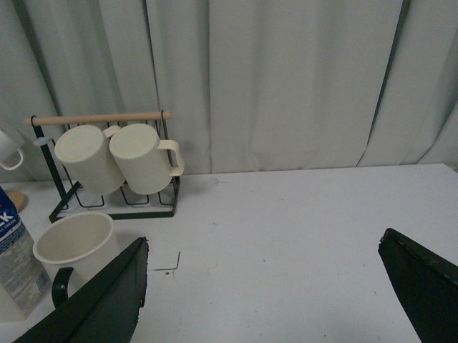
Distance the end effector must still advance to draw even with the cup @ (x=137, y=149)?
31.1 centimetres
How big is the sideways gap from the hand to the cup @ (x=137, y=149), and which way?
left: 14.6 centimetres
